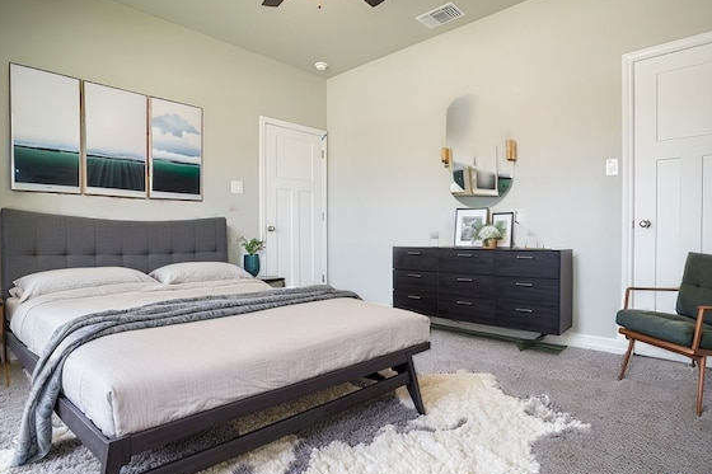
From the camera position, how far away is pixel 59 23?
3.29m

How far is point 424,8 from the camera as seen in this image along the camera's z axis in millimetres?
3756

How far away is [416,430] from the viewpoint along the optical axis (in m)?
1.92

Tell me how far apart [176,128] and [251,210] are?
114 cm

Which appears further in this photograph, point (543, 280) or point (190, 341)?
point (543, 280)

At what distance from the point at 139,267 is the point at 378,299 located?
264 cm

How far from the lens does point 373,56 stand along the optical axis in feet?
15.7

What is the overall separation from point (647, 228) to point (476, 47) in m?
2.27

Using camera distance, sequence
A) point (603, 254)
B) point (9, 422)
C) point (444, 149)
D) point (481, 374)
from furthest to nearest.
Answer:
point (444, 149) → point (603, 254) → point (481, 374) → point (9, 422)

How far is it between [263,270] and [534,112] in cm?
324

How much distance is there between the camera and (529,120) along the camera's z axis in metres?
3.69

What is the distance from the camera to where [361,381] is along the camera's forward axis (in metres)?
2.45

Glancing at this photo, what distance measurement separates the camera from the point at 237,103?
177 inches

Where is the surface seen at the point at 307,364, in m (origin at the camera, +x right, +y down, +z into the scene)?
(-0.21, 0.54, 1.68)

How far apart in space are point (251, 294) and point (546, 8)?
3.46 m

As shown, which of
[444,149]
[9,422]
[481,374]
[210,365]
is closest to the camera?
[210,365]

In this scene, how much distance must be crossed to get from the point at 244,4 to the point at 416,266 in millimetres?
2890

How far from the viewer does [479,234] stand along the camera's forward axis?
3.78 m

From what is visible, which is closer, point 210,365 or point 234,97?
point 210,365

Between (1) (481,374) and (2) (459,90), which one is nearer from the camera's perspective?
(1) (481,374)

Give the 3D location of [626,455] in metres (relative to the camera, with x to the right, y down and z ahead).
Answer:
(1.16, 0.94, 1.73)

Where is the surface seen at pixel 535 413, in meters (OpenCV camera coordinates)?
(0.95, 0.93, 2.13)

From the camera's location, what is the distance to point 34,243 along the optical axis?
120 inches
